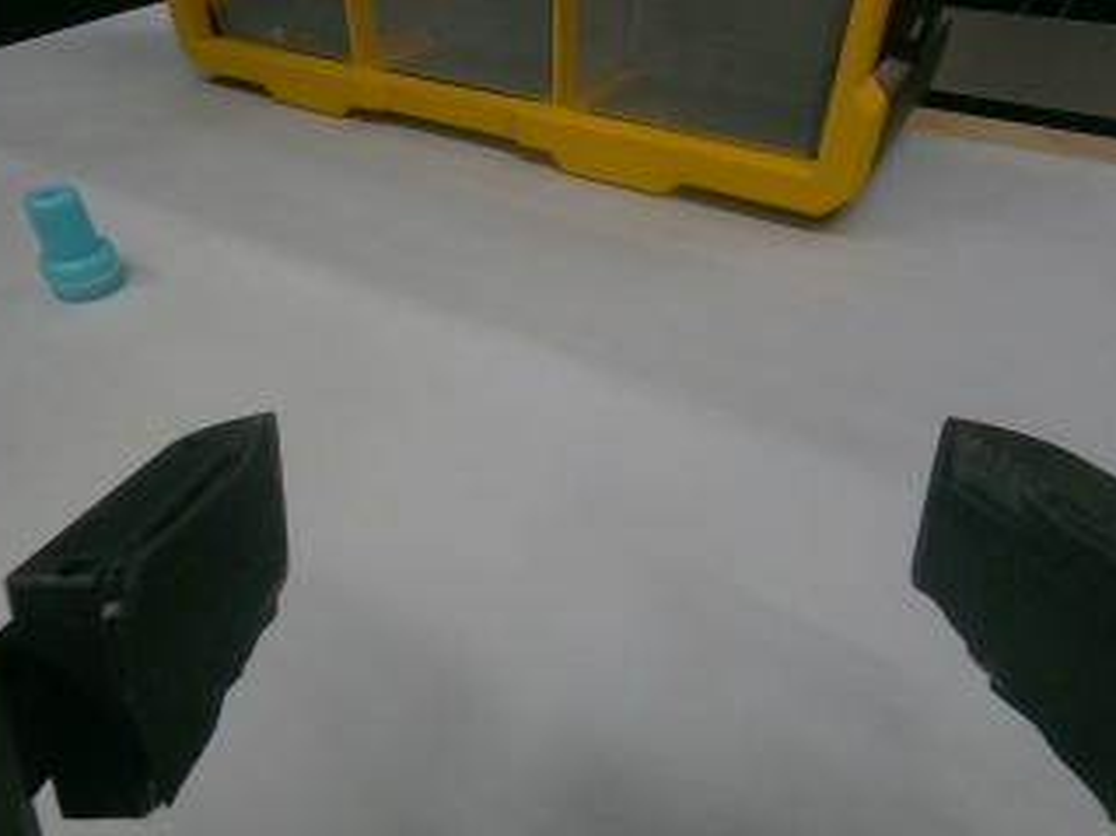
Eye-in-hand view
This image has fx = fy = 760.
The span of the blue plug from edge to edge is 0.023 metres.
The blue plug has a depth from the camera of 0.272 metres.
